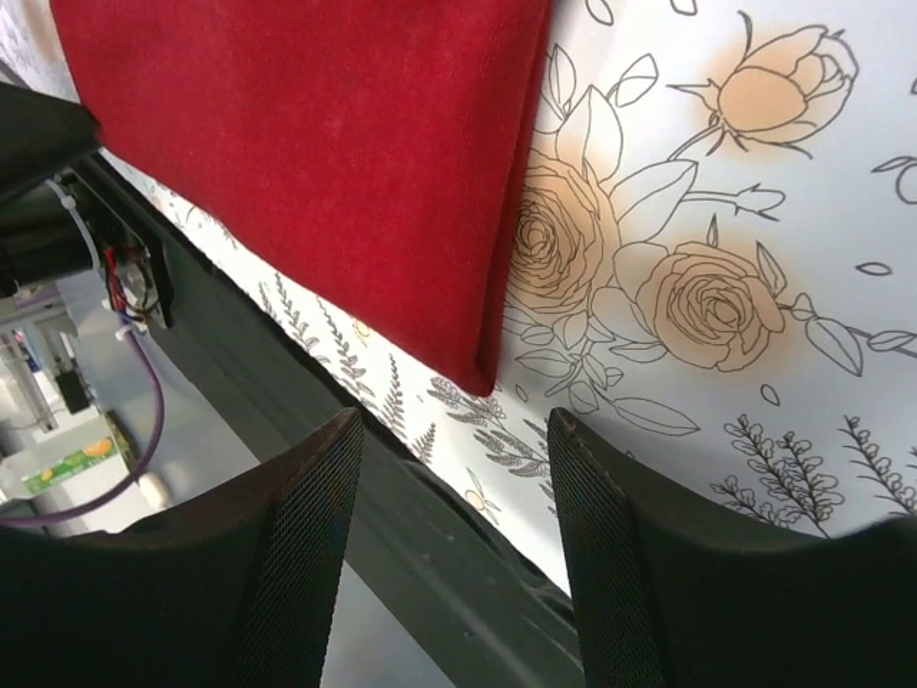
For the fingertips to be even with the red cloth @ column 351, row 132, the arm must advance 48 mm.
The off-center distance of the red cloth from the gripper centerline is 25 mm left.
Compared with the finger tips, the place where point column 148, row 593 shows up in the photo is lower.
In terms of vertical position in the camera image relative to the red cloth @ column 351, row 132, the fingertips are further down.
